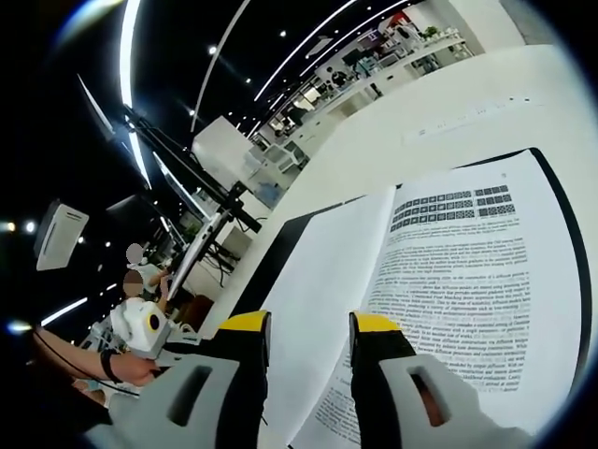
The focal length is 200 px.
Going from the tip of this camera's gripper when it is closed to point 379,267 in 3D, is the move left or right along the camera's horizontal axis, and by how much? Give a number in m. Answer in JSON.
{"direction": "right", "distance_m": 0.063}

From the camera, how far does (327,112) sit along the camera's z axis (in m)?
2.27

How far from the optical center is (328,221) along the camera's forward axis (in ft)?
1.04

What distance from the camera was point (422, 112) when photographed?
0.33 m

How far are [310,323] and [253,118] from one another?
221.64 inches

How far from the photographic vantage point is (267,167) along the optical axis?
3.47 m

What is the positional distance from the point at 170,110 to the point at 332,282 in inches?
161.47

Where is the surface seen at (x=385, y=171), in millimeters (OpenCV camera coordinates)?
(127, -92, 293)

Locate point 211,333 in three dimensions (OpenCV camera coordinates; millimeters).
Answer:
(-212, 233, 360)

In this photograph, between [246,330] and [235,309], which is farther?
[235,309]

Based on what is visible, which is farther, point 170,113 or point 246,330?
point 170,113

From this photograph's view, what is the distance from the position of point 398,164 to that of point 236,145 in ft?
15.09

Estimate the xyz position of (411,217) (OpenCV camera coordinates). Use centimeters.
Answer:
(10.5, -1.1, 17.8)

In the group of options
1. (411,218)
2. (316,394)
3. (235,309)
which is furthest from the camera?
(235,309)

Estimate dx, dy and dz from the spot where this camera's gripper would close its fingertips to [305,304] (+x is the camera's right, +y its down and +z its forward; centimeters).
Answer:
(-0.6, 2.6, 9.2)

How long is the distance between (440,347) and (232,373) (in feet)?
0.38

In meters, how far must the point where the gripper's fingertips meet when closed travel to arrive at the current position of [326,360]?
0.05

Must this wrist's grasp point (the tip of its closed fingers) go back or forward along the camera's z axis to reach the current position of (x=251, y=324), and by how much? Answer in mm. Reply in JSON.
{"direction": "back", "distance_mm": 40}

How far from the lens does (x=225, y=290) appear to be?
1.557 ft

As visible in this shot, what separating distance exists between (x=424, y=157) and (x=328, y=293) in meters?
0.23

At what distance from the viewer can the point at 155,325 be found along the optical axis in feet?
0.61

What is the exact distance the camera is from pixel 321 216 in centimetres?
34.4

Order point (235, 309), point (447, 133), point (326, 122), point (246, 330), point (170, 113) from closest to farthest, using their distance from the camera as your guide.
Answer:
1. point (246, 330)
2. point (447, 133)
3. point (235, 309)
4. point (326, 122)
5. point (170, 113)

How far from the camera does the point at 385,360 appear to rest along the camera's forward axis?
0.209 ft

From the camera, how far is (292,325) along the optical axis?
20.4 centimetres

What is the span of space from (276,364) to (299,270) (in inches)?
5.37

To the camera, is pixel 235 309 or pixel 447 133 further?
pixel 235 309
